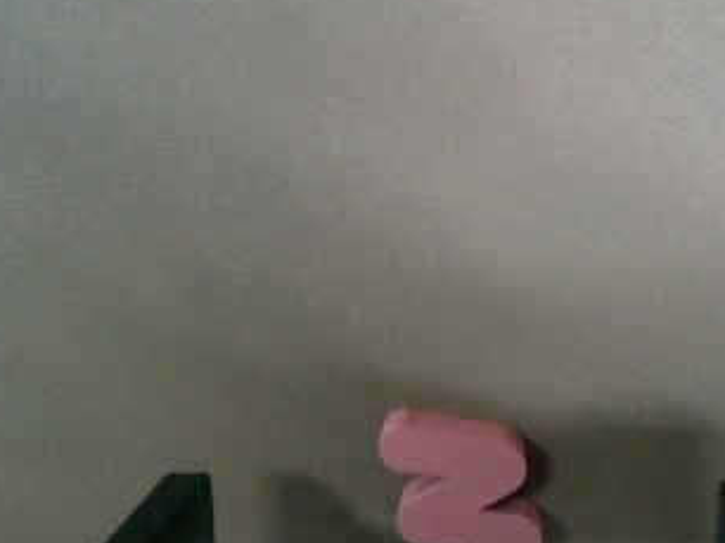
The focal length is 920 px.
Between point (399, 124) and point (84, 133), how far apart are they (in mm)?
54

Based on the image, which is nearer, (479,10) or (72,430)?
(479,10)

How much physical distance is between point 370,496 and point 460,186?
0.059 meters

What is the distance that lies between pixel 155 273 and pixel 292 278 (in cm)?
2.4

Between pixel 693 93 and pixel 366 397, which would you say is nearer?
pixel 693 93

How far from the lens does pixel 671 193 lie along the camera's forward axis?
5.96 inches

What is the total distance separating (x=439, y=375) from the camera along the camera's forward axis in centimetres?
16.6

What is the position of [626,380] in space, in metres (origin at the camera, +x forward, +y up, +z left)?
(0.160, -0.019, -0.047)

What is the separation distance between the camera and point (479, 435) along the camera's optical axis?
15.9 centimetres

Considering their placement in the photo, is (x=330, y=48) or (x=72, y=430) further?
(x=72, y=430)

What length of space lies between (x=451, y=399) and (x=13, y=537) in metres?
0.084

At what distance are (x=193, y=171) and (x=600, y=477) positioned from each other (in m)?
0.090

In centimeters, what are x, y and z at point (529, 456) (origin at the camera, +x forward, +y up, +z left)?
(16.7, -3.3, -3.0)

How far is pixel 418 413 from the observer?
0.166 metres

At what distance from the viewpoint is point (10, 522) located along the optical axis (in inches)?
7.25

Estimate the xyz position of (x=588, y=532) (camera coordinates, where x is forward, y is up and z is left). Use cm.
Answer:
(16.8, -4.8, -4.1)

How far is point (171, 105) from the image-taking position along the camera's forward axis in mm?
162

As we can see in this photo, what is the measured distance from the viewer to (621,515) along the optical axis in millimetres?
166

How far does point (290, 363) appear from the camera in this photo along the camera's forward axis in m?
0.169

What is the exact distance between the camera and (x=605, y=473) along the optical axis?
165 millimetres

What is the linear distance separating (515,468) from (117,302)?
75 mm
